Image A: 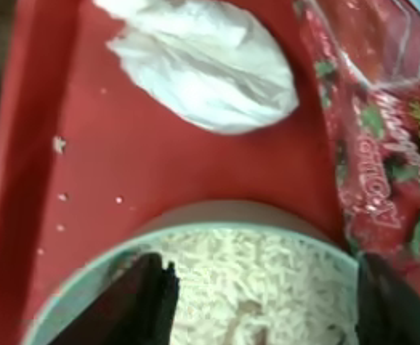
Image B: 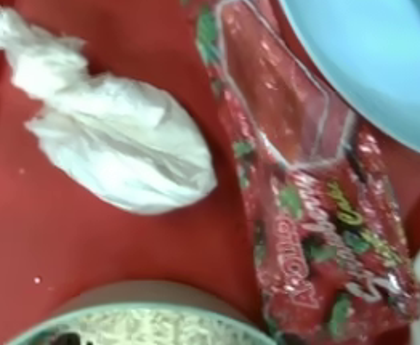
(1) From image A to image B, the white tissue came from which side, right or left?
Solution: Right.
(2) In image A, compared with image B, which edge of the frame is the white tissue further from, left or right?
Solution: Left.
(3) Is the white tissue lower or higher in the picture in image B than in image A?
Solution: Lower.
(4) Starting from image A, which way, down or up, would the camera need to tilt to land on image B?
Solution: Up.
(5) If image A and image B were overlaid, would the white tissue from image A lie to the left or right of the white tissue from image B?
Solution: Right.
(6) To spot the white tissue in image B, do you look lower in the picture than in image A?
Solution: Yes.
